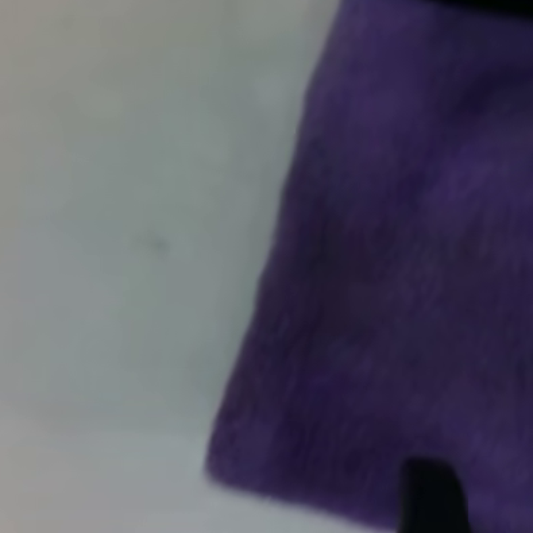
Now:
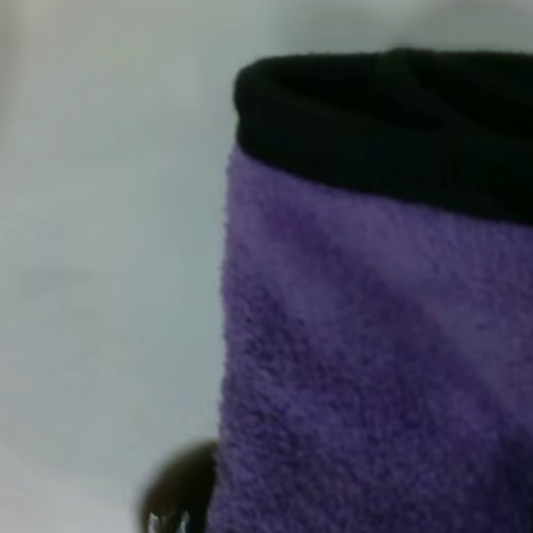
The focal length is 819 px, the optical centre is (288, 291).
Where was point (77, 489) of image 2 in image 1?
out of view
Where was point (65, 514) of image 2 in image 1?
out of view
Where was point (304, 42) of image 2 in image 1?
out of view
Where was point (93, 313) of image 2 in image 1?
out of view
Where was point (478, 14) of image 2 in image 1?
out of view
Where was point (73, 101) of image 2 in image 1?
out of view
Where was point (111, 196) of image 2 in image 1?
out of view
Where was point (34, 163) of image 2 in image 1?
out of view
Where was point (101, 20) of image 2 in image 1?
out of view
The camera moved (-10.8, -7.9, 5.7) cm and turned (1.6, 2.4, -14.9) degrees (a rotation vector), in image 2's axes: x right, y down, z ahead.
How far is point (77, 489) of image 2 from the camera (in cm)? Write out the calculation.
Match in image 1: out of view, so can't triangulate
Estimated depth ≈ 14.7 cm
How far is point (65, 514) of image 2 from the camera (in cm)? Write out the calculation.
Match in image 1: out of view, so can't triangulate
Estimated depth ≈ 14.8 cm
